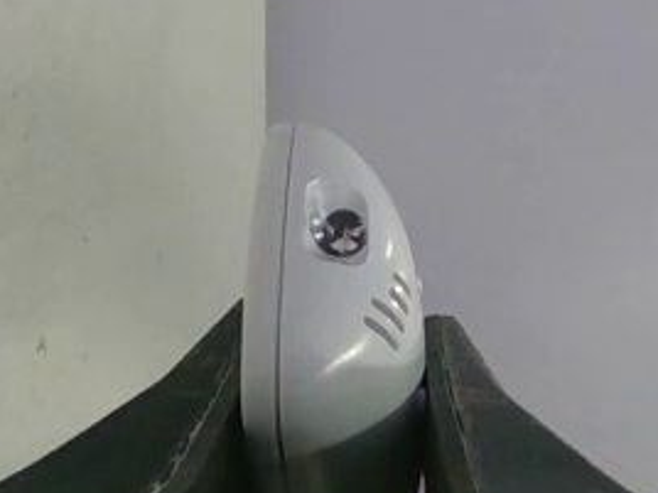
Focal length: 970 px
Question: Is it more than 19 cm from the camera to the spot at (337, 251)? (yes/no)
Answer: No

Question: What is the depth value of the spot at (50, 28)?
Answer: 39.8 cm

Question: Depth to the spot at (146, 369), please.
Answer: 52.5 cm

